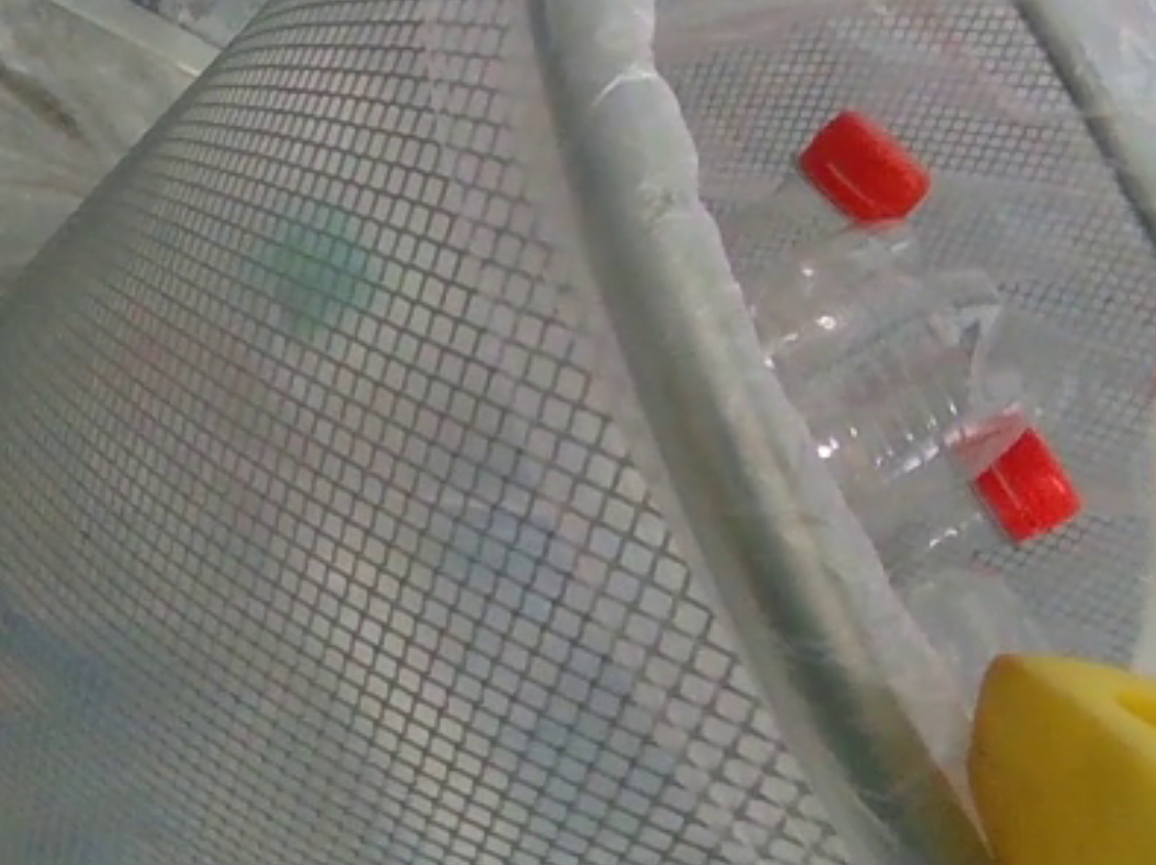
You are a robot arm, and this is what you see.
Grasp planning: width of the red cap at (1031, 497)?
[a] 3.1cm [b] 8.3cm [c] 5.1cm [d] 1.9cm
Answer: [d]
I want to know how far the red cap at (1031, 497) is from the camera.
[a] 26.5cm [b] 18.3cm [c] 55.9cm [d] 38.5cm
Answer: [a]
